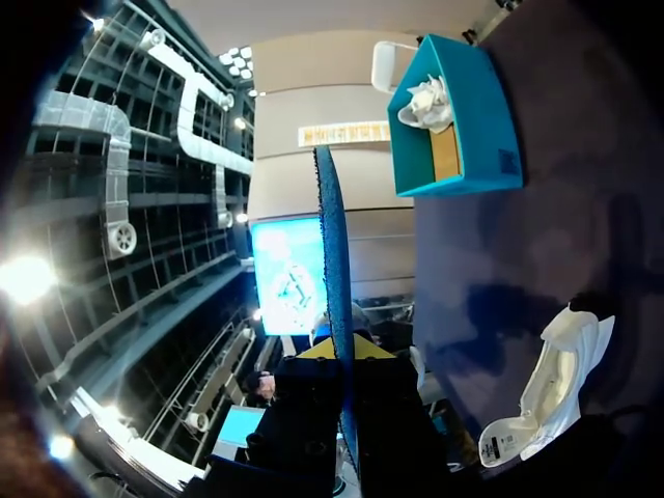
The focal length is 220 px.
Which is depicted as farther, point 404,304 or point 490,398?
point 404,304

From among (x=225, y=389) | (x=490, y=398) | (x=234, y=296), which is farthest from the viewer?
(x=234, y=296)

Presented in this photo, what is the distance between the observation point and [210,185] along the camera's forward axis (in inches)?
179.86

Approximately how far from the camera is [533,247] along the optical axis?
0.885 feet

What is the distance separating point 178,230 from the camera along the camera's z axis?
3.783 m

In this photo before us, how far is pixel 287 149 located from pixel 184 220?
3.701 m

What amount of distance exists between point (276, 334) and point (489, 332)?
6.123 ft

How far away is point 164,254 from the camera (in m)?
3.382

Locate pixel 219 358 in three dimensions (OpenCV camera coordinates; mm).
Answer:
(-3294, 2673, 4500)

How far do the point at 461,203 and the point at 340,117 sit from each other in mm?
1920

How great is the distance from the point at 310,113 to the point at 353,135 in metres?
0.513

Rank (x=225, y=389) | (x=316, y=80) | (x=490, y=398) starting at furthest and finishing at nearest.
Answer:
(x=225, y=389), (x=316, y=80), (x=490, y=398)

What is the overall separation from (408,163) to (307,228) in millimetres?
1297

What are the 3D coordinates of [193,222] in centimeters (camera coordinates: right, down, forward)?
(-365.8, -77.9, 424.9)

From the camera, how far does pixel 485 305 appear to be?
1.389 feet

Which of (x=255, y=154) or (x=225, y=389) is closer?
(x=255, y=154)

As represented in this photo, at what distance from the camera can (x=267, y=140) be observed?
191.7 centimetres

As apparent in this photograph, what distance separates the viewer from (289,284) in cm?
183.8

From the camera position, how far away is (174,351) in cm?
317.6

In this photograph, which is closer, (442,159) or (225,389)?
(442,159)

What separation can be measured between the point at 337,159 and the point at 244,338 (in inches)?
221.60

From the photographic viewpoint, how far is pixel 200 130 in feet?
12.395

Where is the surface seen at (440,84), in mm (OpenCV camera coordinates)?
(195, -356, 321)
